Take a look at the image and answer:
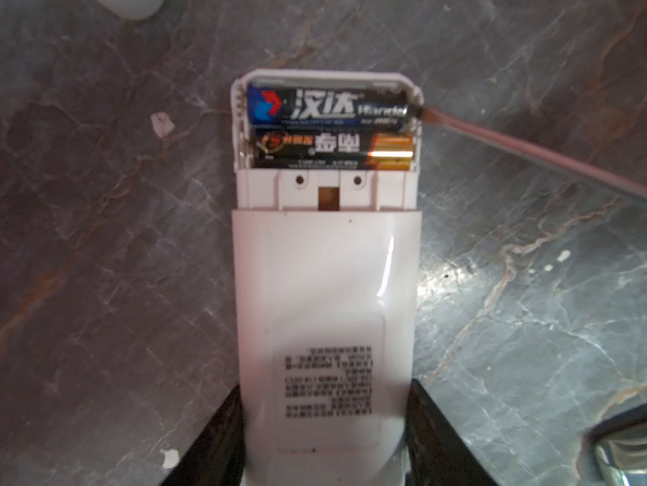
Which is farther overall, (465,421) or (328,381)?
(465,421)

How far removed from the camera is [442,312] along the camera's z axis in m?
0.094

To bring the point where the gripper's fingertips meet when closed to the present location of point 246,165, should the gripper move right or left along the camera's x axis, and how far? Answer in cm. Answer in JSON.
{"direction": "left", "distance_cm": 2.0}

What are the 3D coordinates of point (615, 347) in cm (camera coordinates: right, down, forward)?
(10.2, 3.4, 9.5)

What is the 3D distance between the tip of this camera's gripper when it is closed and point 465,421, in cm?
5.4

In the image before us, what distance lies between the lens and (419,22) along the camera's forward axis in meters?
0.080

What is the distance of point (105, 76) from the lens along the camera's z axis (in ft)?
0.277

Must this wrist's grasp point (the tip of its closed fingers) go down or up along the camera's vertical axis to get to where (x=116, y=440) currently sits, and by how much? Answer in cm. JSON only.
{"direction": "down", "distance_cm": 2.1}

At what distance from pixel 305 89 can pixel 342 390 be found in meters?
0.077

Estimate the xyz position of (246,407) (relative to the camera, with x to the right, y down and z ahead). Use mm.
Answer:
(-23, 46, 83)

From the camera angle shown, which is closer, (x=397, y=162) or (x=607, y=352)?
(x=397, y=162)

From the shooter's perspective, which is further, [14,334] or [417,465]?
[14,334]

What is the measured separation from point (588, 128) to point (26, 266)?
0.190 metres

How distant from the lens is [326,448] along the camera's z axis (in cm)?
8.1

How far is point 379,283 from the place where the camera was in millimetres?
75

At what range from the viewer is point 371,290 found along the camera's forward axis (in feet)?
0.245

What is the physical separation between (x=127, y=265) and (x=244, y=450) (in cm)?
6.9

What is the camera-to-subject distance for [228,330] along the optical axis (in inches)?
3.83

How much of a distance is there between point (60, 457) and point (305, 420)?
0.107 meters

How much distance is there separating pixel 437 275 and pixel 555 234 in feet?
0.131

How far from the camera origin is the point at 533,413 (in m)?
0.100

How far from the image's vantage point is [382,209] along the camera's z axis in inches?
2.93

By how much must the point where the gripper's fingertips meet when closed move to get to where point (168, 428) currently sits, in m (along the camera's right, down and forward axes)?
(-0.059, 0.015, 0.010)

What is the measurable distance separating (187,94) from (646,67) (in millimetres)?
138

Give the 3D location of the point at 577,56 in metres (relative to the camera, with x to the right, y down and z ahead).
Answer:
(0.075, -0.052, 0.080)
